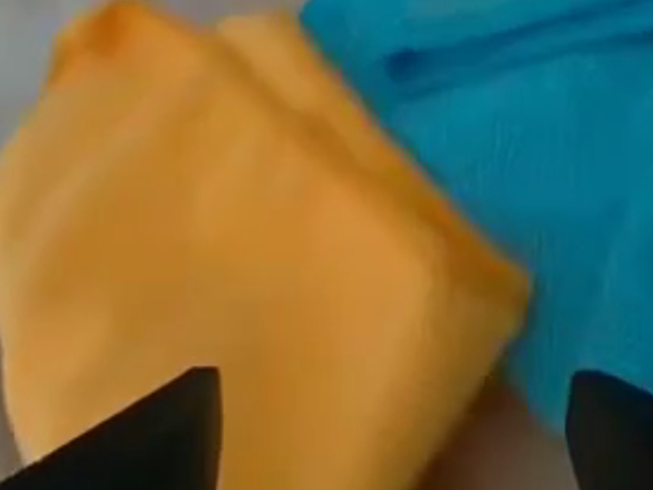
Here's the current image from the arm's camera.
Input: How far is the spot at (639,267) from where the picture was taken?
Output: From the lens, the spot at (639,267) is about 0.125 meters away.
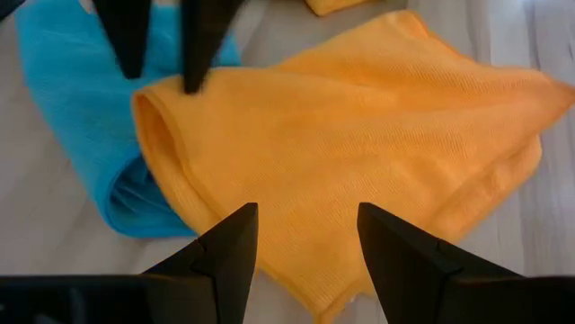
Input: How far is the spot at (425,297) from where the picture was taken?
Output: From the lens, the spot at (425,297) is about 0.066 meters away.
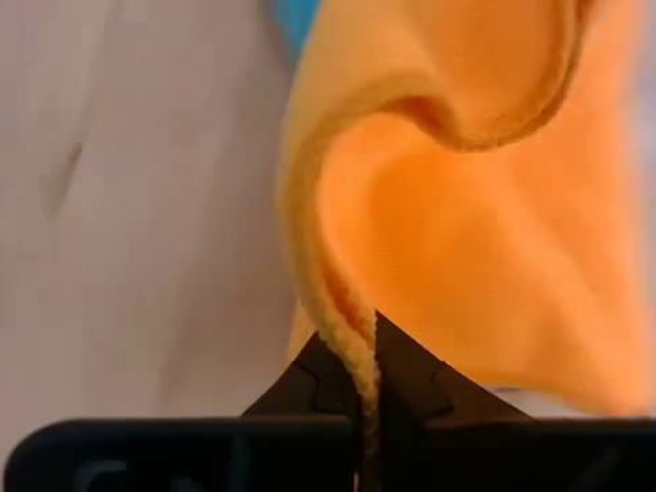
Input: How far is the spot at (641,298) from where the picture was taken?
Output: From the lens, the spot at (641,298) is about 0.212 meters away.
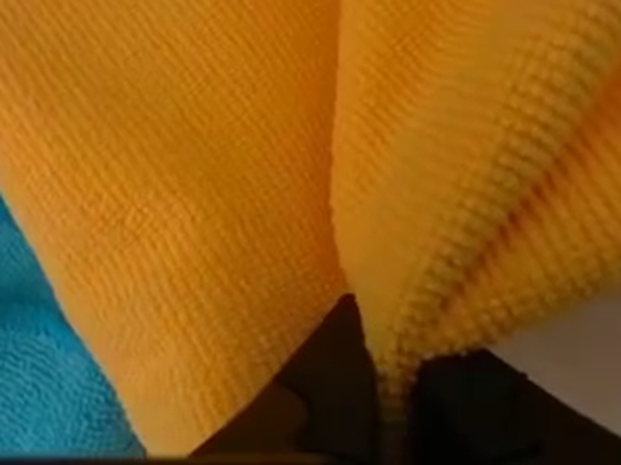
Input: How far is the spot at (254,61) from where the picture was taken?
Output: From the lens, the spot at (254,61) is about 0.132 meters away.
